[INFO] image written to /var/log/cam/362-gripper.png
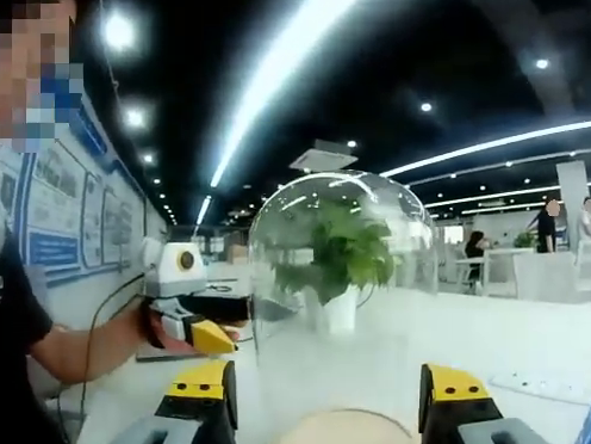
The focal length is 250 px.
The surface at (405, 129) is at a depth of three hundred twenty-one centimetres.
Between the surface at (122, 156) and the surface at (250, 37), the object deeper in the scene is the surface at (122, 156).
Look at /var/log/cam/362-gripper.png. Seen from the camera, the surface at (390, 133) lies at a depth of three hundred thirty-eight centimetres.
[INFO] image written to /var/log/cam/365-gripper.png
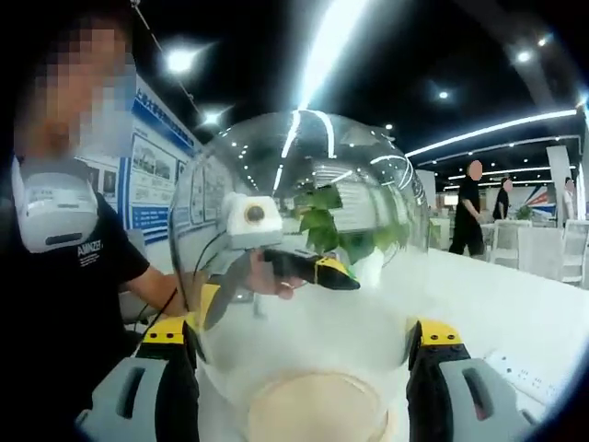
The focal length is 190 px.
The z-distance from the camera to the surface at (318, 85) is two hundred twenty-four centimetres.
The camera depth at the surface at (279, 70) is one hundred ninety-three centimetres.
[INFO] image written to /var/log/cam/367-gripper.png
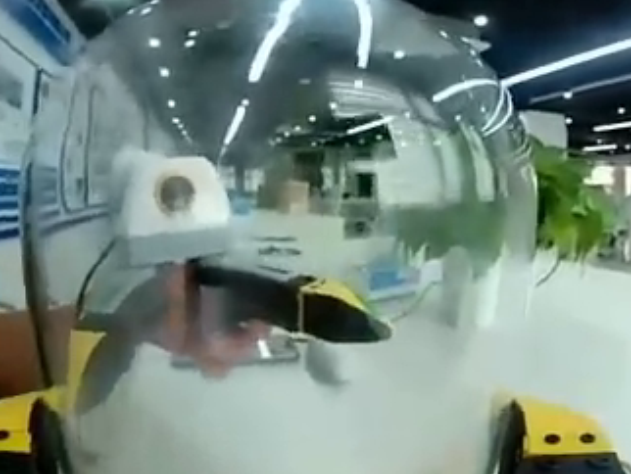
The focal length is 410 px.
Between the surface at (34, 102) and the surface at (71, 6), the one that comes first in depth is the surface at (34, 102).
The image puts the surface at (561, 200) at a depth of forty-nine centimetres.
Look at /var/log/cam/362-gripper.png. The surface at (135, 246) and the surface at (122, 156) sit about one hundred eighty centimetres from each other.
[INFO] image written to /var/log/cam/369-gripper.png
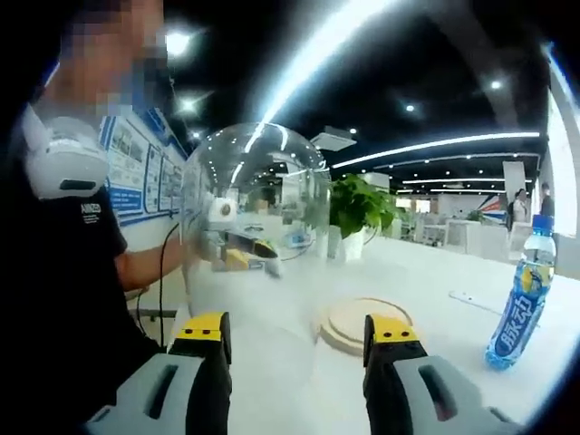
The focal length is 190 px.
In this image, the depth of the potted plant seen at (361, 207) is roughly sixty centimetres.
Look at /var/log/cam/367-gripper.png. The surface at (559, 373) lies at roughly forty-three centimetres from the camera.
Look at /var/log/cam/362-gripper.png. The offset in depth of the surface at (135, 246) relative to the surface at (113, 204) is one hundred three centimetres.
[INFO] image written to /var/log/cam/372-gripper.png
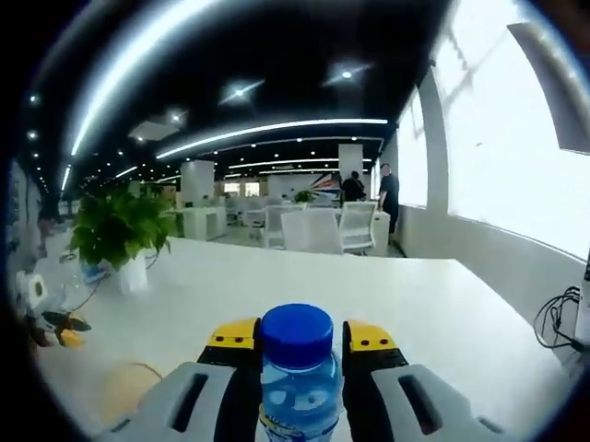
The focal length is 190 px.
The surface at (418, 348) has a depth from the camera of twenty-seven centimetres.
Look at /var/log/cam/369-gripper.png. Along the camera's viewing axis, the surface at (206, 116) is three hundred ten centimetres out.
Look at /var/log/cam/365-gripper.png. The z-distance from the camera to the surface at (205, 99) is two hundred thirty-seven centimetres.
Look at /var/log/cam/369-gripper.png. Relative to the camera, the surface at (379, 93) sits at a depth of two hundred twenty-five centimetres.
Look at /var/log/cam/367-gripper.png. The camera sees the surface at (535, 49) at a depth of three hundred sixty-one centimetres.
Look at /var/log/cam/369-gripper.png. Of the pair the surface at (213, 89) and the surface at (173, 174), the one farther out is the surface at (173, 174).
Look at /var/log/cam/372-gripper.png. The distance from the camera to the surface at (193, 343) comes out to twenty-eight centimetres.
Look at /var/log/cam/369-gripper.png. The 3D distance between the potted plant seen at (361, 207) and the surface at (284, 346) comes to forty-nine centimetres.
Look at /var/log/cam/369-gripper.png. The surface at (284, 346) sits twenty-two centimetres from the camera.
